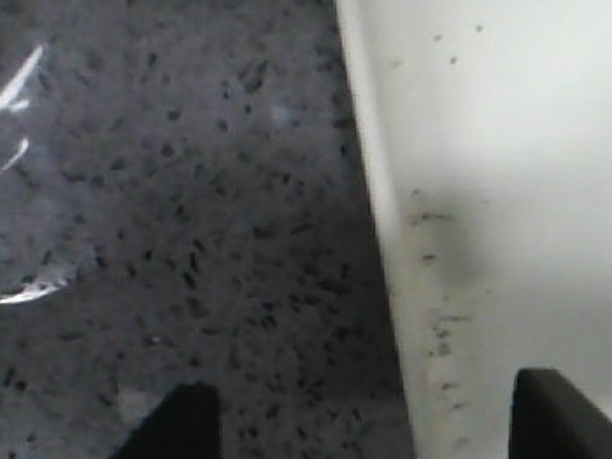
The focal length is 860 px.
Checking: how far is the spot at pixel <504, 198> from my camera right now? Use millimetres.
138 millimetres or so.
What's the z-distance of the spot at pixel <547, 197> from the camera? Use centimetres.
Around 13.7 centimetres.
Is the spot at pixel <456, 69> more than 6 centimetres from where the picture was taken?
yes
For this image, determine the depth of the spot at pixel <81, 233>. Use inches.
The spot at pixel <81, 233> sits about 5.7 inches away.
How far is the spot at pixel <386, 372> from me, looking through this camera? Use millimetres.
Estimated at 149 millimetres.
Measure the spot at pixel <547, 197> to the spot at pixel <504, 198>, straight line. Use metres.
Roughly 0.007 metres.
